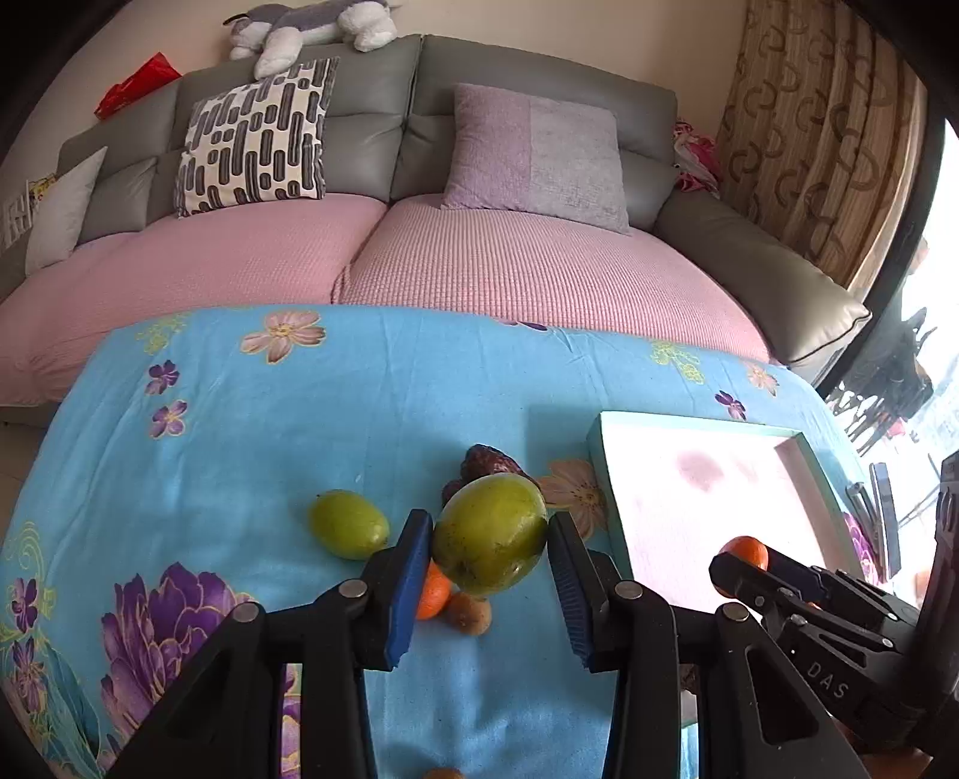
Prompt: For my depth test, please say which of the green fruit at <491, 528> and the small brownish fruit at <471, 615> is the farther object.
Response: The small brownish fruit.

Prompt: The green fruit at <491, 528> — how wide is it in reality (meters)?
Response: Maybe 0.043 meters.

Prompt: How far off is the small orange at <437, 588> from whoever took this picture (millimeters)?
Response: Somewhere near 178 millimeters.

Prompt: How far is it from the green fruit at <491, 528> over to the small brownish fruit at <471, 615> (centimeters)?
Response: 9.7 centimeters

